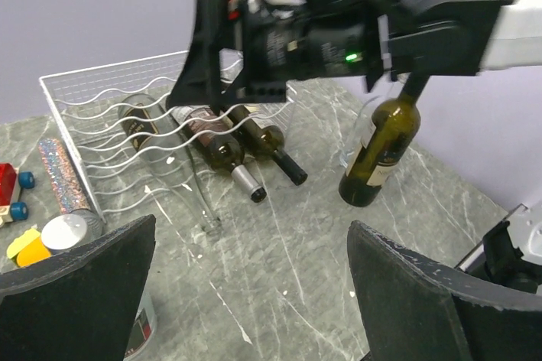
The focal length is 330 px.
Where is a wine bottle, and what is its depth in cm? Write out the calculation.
Pixel: (385, 141)
Edge pixels: (370, 128), (404, 150)
Span in the image = √((404 − 370)² + (150 − 128)²) = 40 px
Real span ≈ 6.5 cm
Depth = focal length × real span / span in the image = 330 × 6.5 / 40 = 53.6 cm
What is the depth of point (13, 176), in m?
0.515
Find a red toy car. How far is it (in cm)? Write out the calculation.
Pixel: (1, 183)
Edge pixels: (2, 226), (5, 163)
Span in the image = √((5 − 2)² + (226 − 163)²) = 63 px
Real span ≈ 9.4 cm
Depth = focal length × real span / span in the image = 330 × 9.4 / 63 = 49.2 cm
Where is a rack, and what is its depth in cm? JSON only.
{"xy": [86, 92], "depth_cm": 56.4}
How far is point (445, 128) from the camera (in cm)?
77.1
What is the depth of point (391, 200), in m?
0.660
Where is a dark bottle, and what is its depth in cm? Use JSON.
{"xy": [259, 134], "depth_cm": 62.2}
